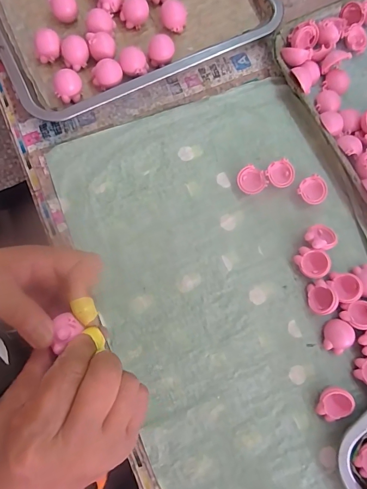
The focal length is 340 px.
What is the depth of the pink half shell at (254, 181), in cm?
35.8
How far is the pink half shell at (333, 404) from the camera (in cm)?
31.7
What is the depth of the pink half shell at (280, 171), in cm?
36.0
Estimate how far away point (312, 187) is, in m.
0.35
